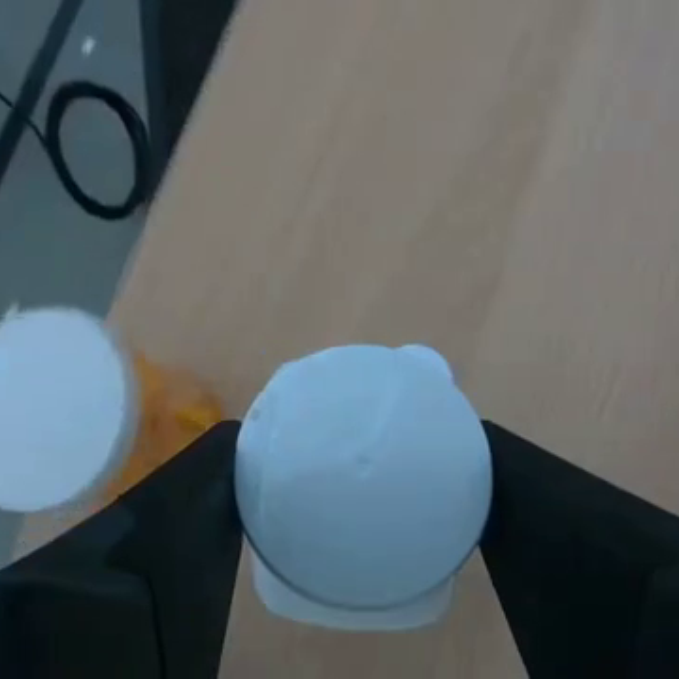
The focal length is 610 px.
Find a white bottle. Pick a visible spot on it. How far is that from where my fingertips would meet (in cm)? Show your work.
Where the fingertips would meet: pixel (358, 452), depth ≈ 11.0 cm
White bottle: pixel (363, 481), depth ≈ 8.8 cm
Ahead = object depth - fingertip depth = 8.8 - 11.0 = -2.2 cm
Right of the fingertips ≈ -0.1 cm
Down from the fingertips ≈ 0.1 cm
Total distance = √(ahead² + right² + down²) = √((-2.2)² + (-0.1)² + 0.1²) = 2.2 cm
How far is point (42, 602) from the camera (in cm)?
4.0
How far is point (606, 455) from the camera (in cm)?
15.9
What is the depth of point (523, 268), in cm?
17.4
